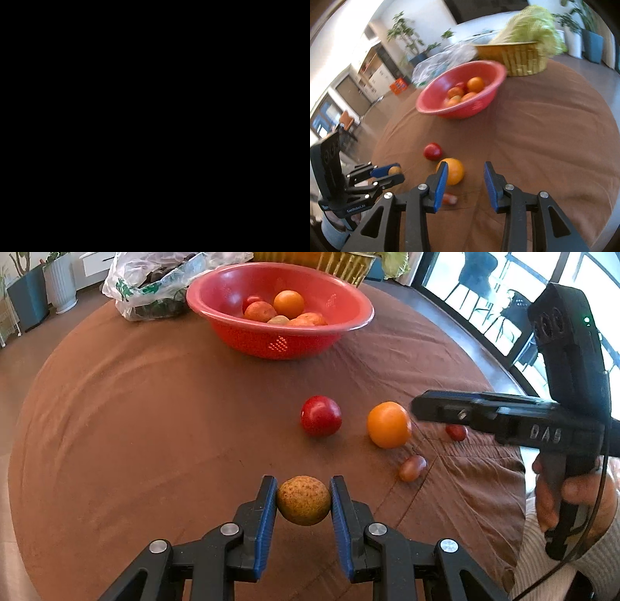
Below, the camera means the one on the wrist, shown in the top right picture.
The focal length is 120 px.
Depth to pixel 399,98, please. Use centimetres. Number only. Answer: 226.4
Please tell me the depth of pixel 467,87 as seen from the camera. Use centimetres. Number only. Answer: 27.6
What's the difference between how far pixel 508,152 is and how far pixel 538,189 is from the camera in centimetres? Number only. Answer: 4.6
